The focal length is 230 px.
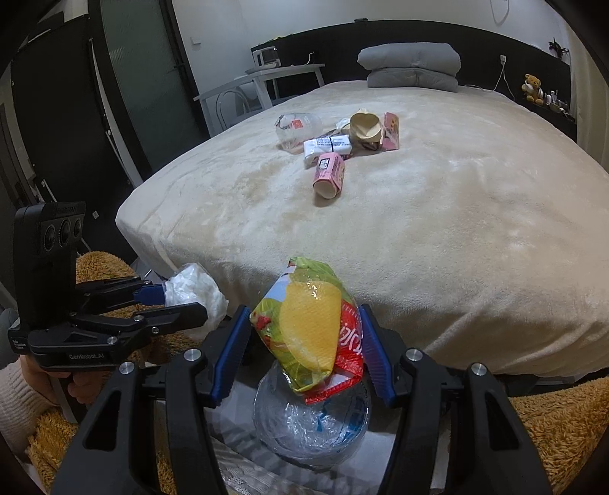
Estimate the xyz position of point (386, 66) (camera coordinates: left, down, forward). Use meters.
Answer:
(-0.546, -1.194, 1.065)

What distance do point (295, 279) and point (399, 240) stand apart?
14.7 cm

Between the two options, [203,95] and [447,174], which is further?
[203,95]

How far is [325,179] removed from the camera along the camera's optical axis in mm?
265

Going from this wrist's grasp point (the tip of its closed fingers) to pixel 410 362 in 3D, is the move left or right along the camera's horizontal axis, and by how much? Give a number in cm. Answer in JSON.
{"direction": "right", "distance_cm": 3.8}

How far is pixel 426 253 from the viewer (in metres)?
0.199

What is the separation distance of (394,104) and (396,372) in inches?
32.10

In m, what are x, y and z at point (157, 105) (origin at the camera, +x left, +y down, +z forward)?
(0.968, -0.990, 1.112)

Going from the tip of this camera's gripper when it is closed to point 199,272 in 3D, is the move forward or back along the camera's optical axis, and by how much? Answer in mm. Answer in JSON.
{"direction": "forward", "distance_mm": 35}

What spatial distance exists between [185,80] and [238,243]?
1734mm

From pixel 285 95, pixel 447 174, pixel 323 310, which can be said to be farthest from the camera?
pixel 285 95

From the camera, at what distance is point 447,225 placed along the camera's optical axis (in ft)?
0.673

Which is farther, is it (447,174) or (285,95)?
(285,95)

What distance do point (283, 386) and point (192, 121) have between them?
175.6 centimetres

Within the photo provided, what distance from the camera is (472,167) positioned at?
0.253 metres

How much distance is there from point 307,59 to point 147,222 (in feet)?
6.761

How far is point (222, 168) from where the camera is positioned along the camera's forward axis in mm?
396

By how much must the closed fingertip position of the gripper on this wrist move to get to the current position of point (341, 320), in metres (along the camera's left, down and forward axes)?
(-0.018, -0.004, -0.021)

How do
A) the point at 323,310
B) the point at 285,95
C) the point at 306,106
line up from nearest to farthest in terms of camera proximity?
the point at 323,310
the point at 306,106
the point at 285,95

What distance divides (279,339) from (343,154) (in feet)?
0.997

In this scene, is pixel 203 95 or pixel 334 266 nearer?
pixel 334 266

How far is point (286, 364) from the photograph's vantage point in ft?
0.324

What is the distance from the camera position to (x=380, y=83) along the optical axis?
116.4 cm

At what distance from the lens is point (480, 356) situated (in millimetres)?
180

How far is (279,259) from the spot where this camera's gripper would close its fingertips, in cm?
13.3

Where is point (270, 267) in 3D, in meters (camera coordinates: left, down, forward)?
(0.034, 0.017, 0.258)

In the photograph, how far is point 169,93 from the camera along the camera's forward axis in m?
1.154
